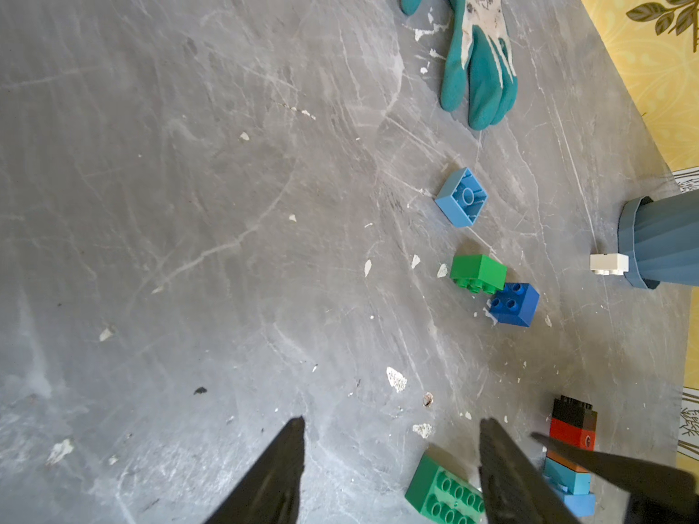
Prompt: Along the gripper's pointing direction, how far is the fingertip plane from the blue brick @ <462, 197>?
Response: ~17.6 centimetres.

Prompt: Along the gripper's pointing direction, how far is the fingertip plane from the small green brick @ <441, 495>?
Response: ~6.4 centimetres.

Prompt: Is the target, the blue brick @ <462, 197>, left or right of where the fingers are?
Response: Right.

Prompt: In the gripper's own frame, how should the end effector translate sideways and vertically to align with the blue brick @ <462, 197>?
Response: Right: 6.0 centimetres, up: 2.3 centimetres.

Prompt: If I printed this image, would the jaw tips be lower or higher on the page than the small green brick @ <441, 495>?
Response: Higher.

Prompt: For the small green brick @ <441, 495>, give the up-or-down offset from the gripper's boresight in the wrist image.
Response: Down: 15.3 centimetres.

